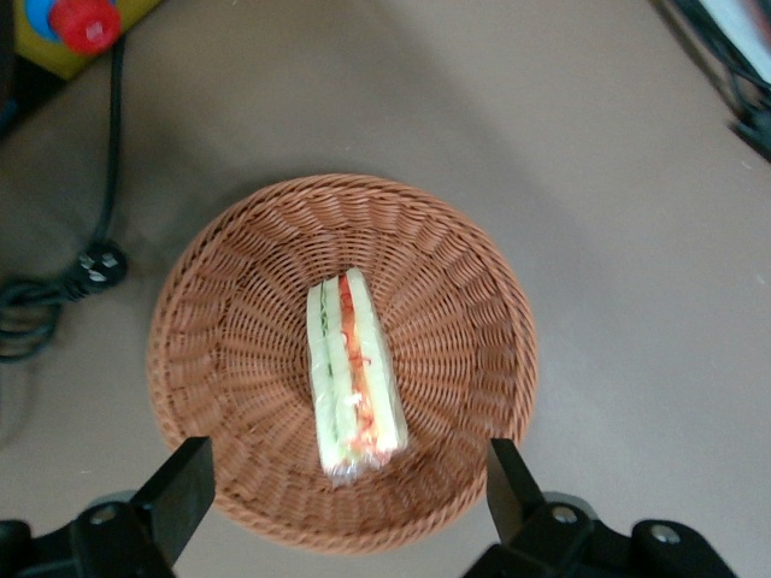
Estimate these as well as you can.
Input: Suppose two grippers wait at opposite side edges of the image. Which one, right or left, has the longer reach to the basket located at <229, 349>?
Output: right
Input: As a diptych made by cutting this image in two, which panel omits the red button located at <87, 24>, left or right?
Output: right
Input: If this photo were printed on thin paper, held up to a light and viewed from the back, on which side would the basket located at <229, 349> be: right or left?
Output: right
Input: Would you be wrong to say the red button located at <87, 24> is in neither the centre nor the right of the picture?
Output: no
